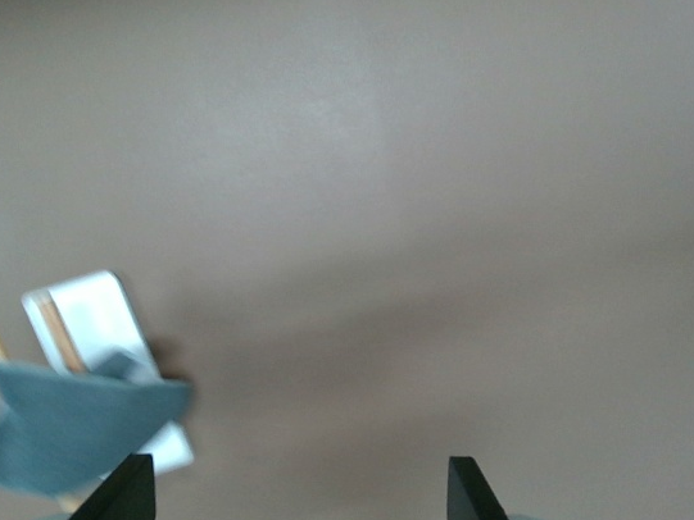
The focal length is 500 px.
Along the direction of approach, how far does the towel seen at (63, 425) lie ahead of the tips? 285 millimeters
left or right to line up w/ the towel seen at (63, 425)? left
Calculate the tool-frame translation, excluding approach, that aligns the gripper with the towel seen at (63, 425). 243 millimeters left / 101 millimeters down
